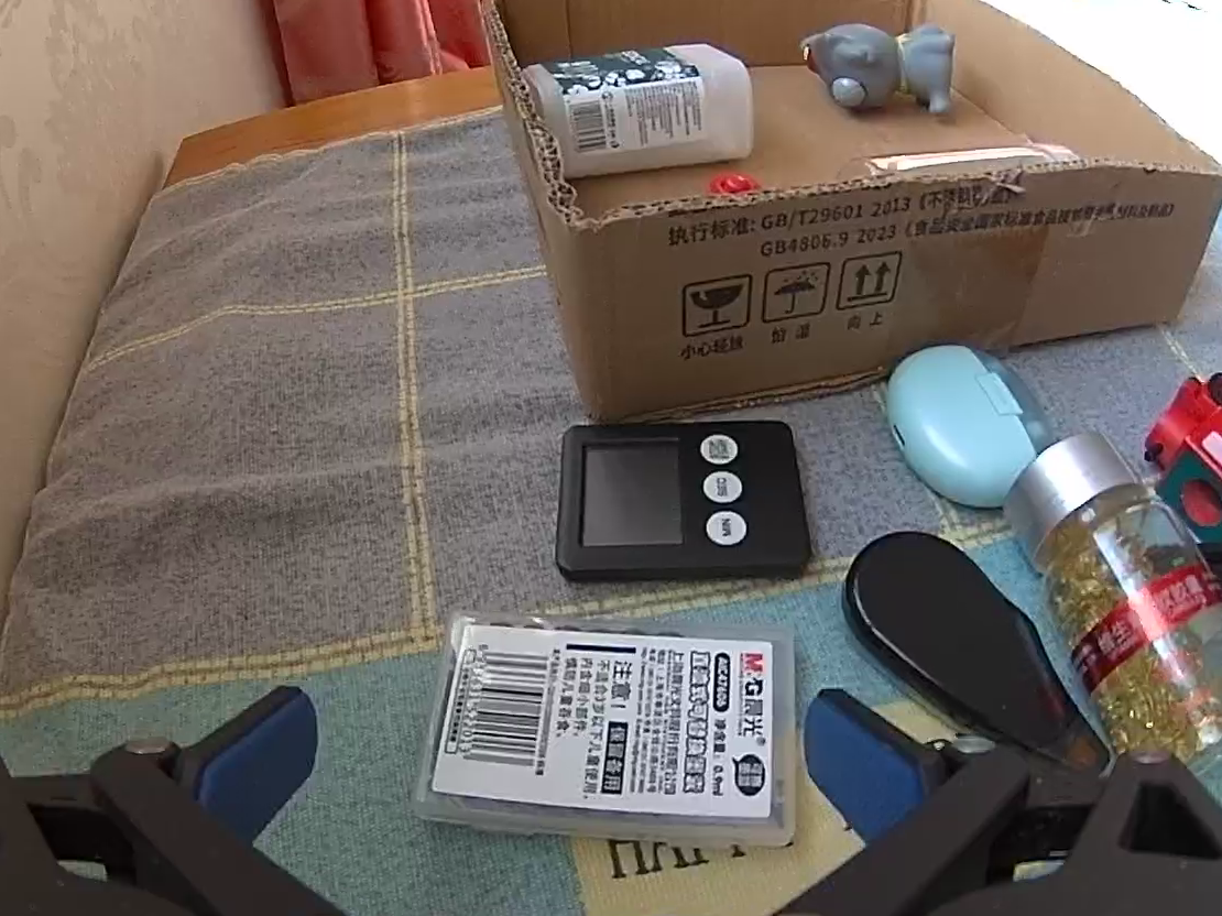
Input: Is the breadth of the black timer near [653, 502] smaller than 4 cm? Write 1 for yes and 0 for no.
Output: 0
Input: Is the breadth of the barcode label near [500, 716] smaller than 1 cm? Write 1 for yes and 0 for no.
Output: 0
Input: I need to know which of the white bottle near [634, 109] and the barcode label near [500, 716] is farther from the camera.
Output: That's the white bottle.
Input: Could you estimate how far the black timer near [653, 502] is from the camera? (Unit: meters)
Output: The camera is 0.228 m from the black timer near [653, 502].
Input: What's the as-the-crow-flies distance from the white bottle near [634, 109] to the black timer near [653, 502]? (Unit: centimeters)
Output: Looks like 16.0 cm.
